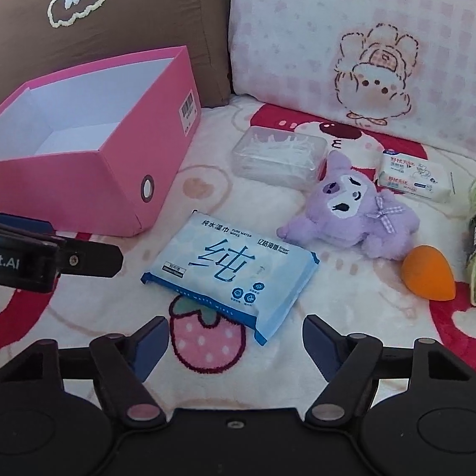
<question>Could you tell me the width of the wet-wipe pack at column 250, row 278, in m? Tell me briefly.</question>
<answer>Probably around 0.07 metres.</answer>
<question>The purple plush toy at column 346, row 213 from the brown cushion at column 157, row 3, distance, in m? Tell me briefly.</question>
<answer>It's about 0.35 metres.</answer>
